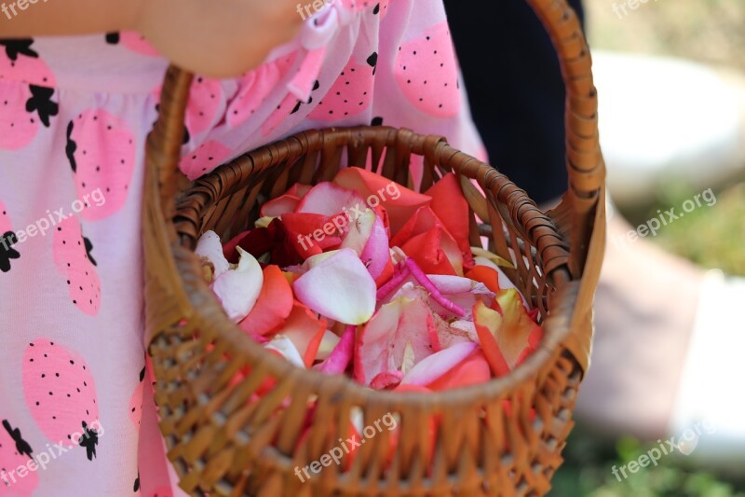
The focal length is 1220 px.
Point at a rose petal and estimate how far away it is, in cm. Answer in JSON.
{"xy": [383, 194], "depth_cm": 62.8}
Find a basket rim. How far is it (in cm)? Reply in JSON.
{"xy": [344, 383], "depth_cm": 47.5}
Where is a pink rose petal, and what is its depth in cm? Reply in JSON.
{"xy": [339, 288], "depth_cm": 56.3}
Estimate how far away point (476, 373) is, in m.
0.534
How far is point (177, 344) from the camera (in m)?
0.505
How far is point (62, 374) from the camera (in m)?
0.573
